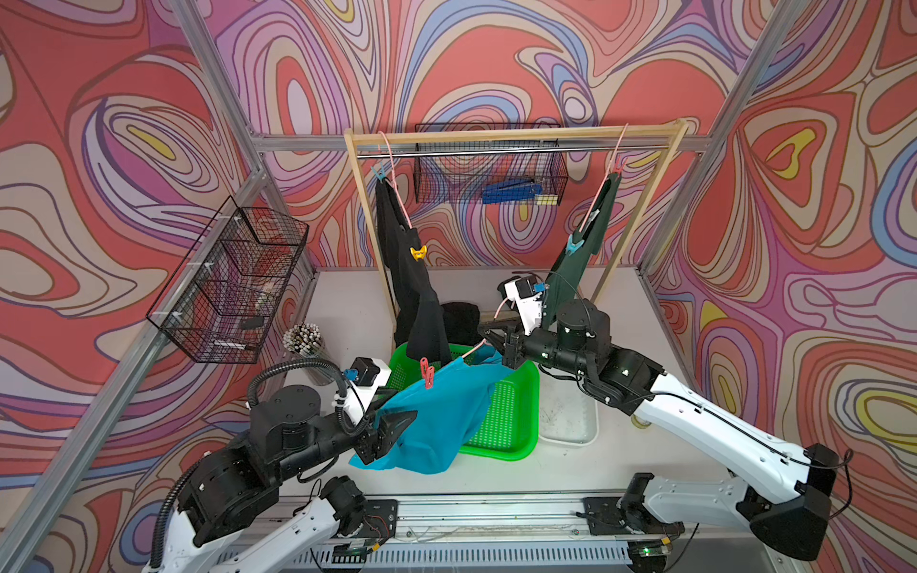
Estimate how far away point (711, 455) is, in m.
0.45
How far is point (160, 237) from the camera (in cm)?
65.2
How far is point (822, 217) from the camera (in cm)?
64.9
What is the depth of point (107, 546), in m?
0.55
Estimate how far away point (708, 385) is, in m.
0.96
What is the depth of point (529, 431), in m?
0.78
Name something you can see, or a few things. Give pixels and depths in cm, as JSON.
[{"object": "black t-shirt", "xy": [423, 327], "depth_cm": 68.1}, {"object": "pine cone", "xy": [291, 338], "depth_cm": 82.3}, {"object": "metal rail base", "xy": [461, 534], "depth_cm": 74.3}, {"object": "wooden clothes rack frame", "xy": [353, 138], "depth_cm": 60.6}]
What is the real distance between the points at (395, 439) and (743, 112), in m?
1.06
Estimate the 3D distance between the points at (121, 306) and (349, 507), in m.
0.52
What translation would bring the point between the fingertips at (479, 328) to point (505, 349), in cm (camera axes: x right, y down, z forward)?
4.3, 3.2, -4.5
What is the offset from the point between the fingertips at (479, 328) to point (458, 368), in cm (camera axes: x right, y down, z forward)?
-3.8, 7.2, -1.2
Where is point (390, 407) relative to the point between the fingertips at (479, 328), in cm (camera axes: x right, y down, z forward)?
-14.7, 12.1, -8.5
